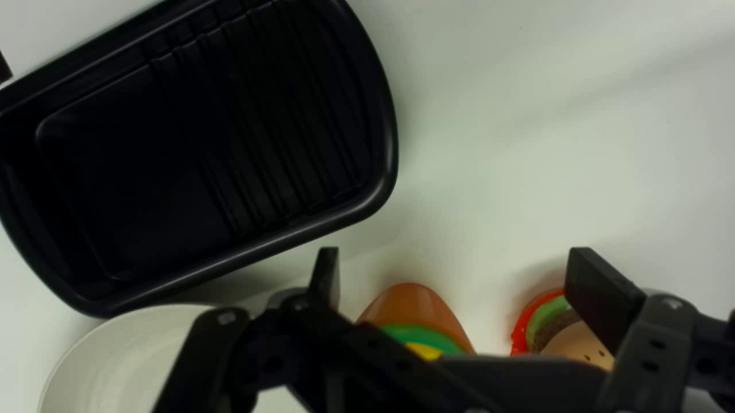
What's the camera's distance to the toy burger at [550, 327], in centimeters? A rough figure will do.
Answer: approximately 23 centimeters
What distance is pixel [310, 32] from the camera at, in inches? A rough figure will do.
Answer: approximately 10 inches
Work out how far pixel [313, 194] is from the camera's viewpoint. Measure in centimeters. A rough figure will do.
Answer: approximately 27 centimeters
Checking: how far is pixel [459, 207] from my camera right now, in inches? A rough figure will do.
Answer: approximately 10 inches
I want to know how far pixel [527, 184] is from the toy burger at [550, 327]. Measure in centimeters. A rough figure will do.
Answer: approximately 8 centimeters
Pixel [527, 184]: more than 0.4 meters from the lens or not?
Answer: no
